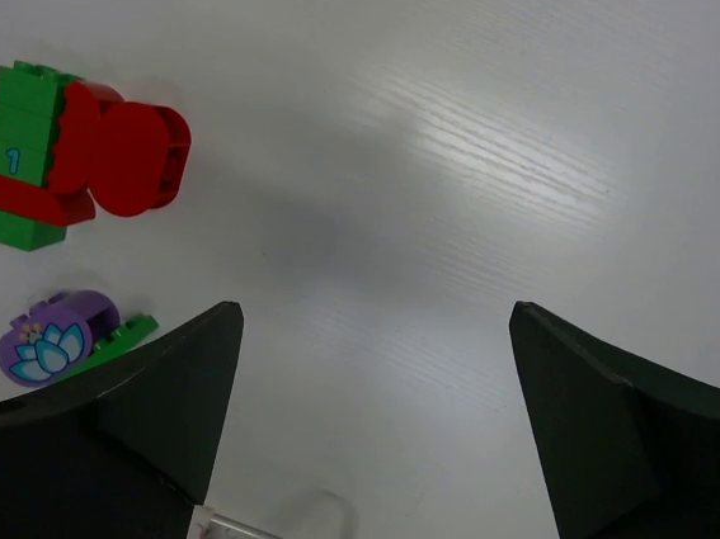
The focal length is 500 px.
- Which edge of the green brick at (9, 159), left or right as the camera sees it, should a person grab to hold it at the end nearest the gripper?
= right
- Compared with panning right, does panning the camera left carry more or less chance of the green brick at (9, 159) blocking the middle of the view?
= more
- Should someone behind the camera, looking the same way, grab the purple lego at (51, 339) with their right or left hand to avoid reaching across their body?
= left
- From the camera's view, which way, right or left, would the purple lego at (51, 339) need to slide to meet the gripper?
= right
